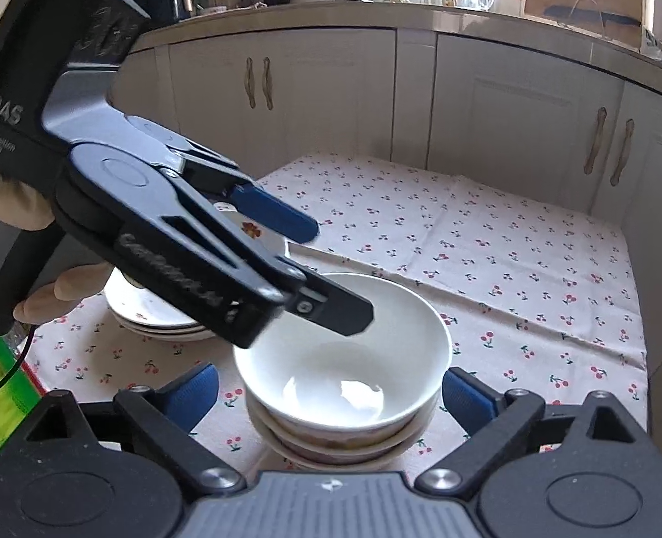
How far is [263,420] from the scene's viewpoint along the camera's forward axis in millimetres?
169

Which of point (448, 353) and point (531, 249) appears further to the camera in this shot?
point (531, 249)

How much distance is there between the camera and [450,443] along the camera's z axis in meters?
0.230

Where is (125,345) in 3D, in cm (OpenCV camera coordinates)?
(-19.3, 7.0, 31.1)

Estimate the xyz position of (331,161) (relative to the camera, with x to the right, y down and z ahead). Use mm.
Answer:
(0, -188, 640)

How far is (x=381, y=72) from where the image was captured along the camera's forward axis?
2.422 feet

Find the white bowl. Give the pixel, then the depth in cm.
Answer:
(344,365), 22.4 cm

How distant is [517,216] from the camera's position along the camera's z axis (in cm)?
48.4

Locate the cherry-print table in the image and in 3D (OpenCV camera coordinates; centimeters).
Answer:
(521, 259), at (22.3, -1.2, 40.2)

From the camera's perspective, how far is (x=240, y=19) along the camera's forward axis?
0.776 metres

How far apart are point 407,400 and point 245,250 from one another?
13.1 cm

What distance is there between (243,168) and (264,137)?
0.143 m

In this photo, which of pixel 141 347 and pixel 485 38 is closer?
pixel 141 347

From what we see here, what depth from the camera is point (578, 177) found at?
0.633 meters

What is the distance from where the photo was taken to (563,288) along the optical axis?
1.173 feet

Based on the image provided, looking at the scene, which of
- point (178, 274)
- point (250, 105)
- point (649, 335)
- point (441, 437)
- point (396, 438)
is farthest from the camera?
point (250, 105)

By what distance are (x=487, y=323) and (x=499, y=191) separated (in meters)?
0.308

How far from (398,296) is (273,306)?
5.16 inches

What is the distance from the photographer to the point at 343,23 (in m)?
0.674
